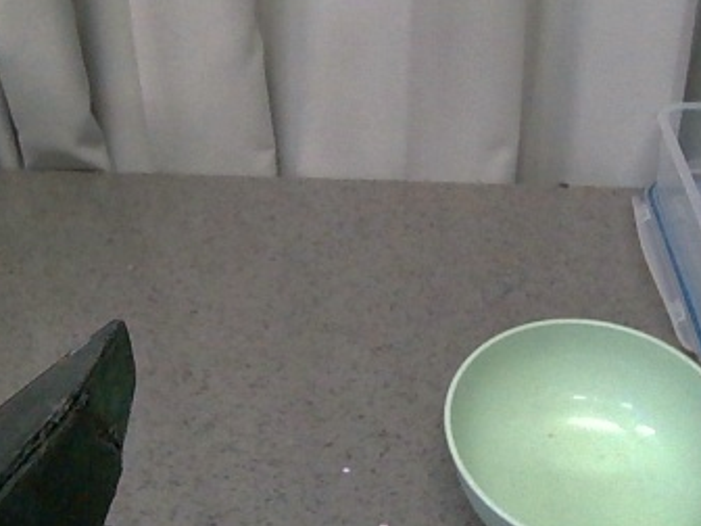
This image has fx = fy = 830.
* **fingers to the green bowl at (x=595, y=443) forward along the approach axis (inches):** 8.7
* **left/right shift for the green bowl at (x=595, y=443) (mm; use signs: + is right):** +97
